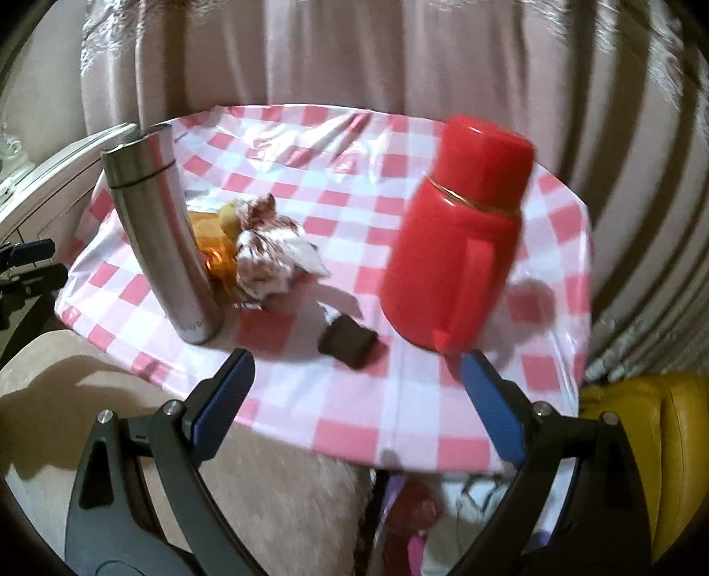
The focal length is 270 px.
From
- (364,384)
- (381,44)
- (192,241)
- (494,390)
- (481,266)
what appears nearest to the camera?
(494,390)

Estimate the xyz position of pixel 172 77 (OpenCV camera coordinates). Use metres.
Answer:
(-0.484, -0.519, 0.438)

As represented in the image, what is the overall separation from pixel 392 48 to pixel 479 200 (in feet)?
1.651

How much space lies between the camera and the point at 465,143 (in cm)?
18.0

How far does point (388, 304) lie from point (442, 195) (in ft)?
0.440

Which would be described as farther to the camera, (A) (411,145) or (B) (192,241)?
(A) (411,145)

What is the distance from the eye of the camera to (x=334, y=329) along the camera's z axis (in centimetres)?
26.5

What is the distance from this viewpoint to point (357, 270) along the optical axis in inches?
14.69

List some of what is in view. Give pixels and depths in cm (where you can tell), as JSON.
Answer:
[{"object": "pink-checked tablecloth", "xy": [336, 204], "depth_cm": 51.0}, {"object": "yellow seat", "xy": [652, 451]}, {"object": "steel flask", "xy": [162, 234], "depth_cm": 17.2}, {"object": "white-and-brown crumpled cloth", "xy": [265, 257], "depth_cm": 25.5}, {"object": "red thermos", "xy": [461, 234], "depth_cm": 20.0}]

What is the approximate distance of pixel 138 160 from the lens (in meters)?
0.127

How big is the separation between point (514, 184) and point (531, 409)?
17.4 cm

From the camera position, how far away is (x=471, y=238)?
0.643 ft

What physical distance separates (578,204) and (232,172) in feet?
2.207

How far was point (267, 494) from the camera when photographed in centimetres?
13.3

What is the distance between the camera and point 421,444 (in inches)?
8.16

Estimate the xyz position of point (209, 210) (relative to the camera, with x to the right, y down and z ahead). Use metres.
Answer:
(-0.239, -0.107, 0.385)

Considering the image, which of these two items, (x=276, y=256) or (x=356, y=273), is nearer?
(x=276, y=256)

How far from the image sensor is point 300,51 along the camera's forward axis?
1.446 feet
